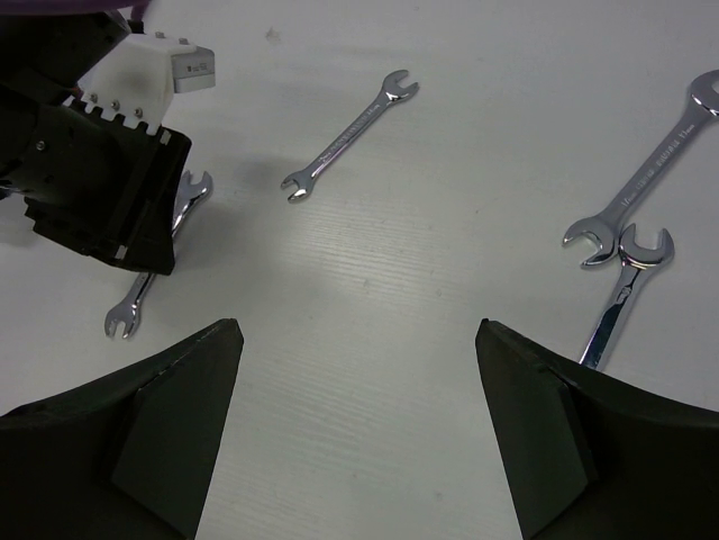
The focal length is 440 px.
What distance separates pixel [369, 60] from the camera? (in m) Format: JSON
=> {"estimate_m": 0.389}
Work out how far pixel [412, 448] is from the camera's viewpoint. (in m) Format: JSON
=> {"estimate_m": 0.282}
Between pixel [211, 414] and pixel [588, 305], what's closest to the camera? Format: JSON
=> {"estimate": "pixel [211, 414]"}
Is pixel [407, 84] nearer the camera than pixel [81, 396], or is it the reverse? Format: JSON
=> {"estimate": "pixel [81, 396]"}
